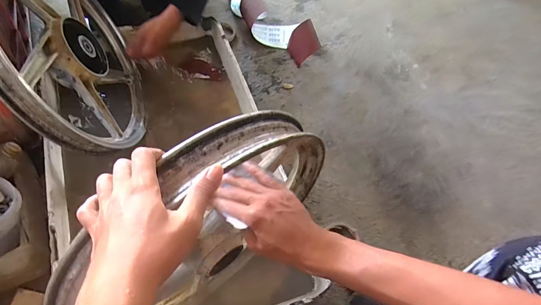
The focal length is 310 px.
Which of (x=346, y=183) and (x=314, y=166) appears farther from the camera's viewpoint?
(x=346, y=183)

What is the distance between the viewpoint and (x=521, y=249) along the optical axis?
0.350 meters

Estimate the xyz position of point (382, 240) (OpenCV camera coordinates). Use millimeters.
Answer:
(253, 205, 753)

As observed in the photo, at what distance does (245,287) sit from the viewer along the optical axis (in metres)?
0.625

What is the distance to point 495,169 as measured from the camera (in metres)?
0.893

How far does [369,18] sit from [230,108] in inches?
24.59

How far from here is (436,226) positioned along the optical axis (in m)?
0.786

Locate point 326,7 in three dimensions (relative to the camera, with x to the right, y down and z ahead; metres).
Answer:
(0.196, -0.519, 1.176)

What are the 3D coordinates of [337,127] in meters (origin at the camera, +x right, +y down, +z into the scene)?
(0.181, -0.068, 0.895)

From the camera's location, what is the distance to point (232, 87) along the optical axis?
87.1cm

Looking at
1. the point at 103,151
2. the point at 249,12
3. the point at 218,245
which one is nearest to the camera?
the point at 218,245

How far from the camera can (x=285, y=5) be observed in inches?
44.53

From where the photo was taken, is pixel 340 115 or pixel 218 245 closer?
pixel 218 245

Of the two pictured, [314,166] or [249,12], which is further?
[249,12]

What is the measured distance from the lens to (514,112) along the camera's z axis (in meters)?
1.098

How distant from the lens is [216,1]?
3.672ft

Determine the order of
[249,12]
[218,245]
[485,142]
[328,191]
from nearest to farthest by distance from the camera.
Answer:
[218,245] < [328,191] < [485,142] < [249,12]

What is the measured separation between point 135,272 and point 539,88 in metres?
1.254

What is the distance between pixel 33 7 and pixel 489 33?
1.309 m

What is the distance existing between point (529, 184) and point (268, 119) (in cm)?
84.4

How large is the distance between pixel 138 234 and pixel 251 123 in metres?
0.187

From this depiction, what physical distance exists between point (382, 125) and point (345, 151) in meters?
0.166

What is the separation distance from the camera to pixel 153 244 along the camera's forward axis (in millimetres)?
215
